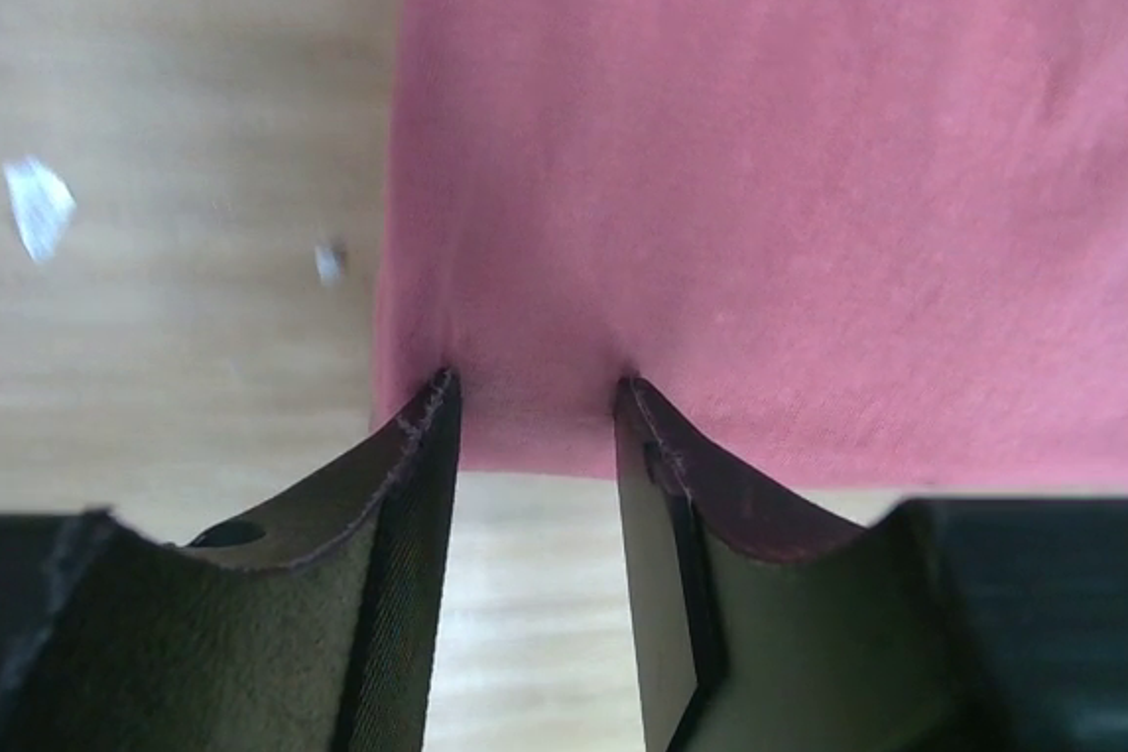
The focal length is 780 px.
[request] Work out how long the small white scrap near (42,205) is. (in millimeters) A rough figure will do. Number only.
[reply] 16
